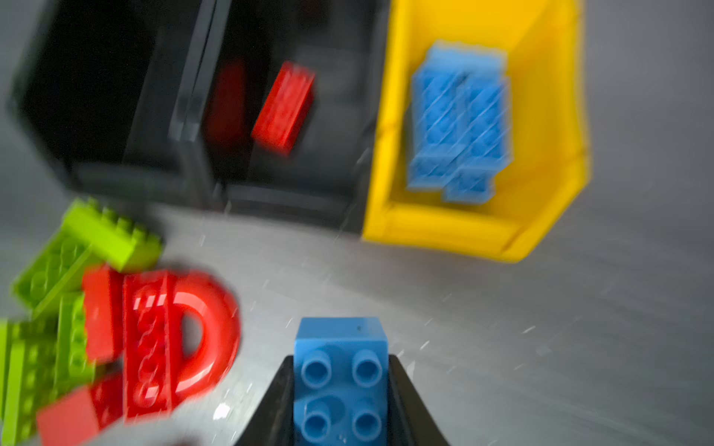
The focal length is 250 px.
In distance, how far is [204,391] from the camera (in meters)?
0.196

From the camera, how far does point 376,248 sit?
0.219 metres

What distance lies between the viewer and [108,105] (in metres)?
0.215

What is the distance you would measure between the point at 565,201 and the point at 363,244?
0.139 meters

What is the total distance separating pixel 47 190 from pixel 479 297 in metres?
0.404

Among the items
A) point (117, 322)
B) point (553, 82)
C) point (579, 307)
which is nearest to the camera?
point (553, 82)

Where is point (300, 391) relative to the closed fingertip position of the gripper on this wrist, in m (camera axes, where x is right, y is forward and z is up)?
(-0.012, -0.015, 0.001)

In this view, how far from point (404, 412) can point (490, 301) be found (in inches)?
7.10

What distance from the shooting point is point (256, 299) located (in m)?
0.214

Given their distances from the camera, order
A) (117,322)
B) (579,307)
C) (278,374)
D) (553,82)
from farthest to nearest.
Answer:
(579,307), (117,322), (553,82), (278,374)

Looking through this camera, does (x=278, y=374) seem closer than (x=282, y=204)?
Yes

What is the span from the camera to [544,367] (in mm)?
201

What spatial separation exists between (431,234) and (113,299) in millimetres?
242

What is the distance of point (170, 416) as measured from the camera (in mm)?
201

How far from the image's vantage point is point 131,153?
0.235m

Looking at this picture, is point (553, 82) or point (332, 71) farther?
point (332, 71)

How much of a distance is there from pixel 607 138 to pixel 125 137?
44.9 cm

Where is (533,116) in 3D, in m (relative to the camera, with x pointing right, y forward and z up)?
(0.132, 0.173, 0.070)

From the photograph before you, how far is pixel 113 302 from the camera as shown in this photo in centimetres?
18.8

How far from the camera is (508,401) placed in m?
0.198

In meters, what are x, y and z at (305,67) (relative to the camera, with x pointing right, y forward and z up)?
(-0.036, 0.246, 0.144)

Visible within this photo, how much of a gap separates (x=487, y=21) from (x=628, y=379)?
0.942 feet

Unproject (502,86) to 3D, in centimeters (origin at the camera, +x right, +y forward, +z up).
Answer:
(12.0, 18.6, 9.7)

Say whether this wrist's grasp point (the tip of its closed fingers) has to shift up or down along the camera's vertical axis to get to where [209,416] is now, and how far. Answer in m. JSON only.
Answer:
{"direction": "down", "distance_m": 0.094}

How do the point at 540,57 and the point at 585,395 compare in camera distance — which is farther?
the point at 585,395

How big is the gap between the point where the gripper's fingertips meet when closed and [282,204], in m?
0.119

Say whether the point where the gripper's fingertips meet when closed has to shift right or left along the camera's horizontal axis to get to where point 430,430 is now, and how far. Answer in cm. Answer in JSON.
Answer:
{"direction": "right", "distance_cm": 2.3}
